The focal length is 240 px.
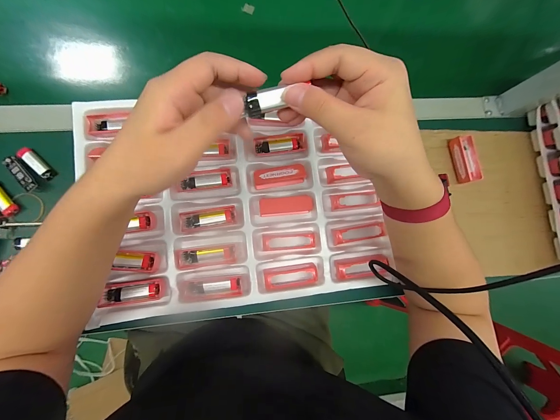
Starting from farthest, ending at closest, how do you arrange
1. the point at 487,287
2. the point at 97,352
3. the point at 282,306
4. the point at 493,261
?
the point at 97,352
the point at 493,261
the point at 282,306
the point at 487,287

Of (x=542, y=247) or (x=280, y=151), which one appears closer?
(x=280, y=151)

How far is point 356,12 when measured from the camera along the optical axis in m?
0.715

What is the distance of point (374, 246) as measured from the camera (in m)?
0.387

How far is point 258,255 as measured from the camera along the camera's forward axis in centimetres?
36.0

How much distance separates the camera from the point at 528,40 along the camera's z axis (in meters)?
0.942

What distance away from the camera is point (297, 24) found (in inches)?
31.81

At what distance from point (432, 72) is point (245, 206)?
1.690m

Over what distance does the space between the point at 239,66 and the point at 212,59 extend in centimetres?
2.1

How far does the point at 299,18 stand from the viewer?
795mm

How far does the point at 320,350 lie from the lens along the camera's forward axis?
1.622 feet

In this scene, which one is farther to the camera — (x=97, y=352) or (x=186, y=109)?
(x=97, y=352)

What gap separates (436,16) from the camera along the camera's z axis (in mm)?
1286

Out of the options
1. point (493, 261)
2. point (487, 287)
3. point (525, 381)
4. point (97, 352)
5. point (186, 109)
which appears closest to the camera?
point (186, 109)

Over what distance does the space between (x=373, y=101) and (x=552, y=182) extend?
46.0 centimetres

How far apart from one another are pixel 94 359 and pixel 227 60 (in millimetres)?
1312

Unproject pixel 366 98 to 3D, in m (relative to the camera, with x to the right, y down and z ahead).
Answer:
(0.067, -0.087, 0.187)

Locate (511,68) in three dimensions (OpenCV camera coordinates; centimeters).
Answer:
(99.1, -60.6, 103.0)

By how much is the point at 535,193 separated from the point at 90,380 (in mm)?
1541

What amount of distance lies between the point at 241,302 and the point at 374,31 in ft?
2.827

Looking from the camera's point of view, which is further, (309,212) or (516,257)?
(516,257)

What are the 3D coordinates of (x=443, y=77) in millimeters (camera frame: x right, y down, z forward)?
(951, -773, 1402)

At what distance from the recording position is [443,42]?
1314mm
